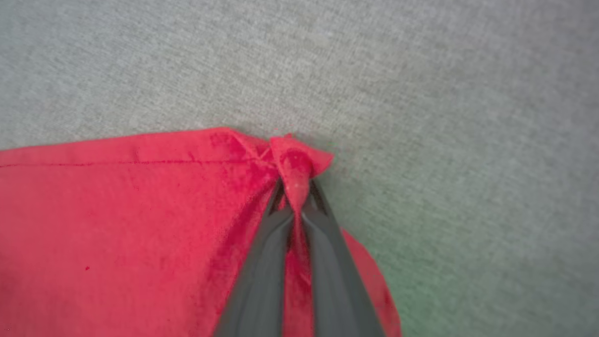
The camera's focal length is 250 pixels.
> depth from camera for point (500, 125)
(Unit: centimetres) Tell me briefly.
Relative to the camera, point (500, 125) sits at a depth of 10 centimetres.
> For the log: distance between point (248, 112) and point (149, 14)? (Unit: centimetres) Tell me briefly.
A string stretched from point (248, 112) to point (149, 14) would measure 7 centimetres.
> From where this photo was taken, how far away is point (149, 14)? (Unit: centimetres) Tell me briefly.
From the viewpoint of this photo, point (149, 14) is 11 centimetres away.
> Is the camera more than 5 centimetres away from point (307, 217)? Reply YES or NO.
YES.
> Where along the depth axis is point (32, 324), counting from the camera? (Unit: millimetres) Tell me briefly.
The camera sees point (32, 324) at a depth of 106 millimetres.
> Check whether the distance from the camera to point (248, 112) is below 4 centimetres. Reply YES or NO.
NO.
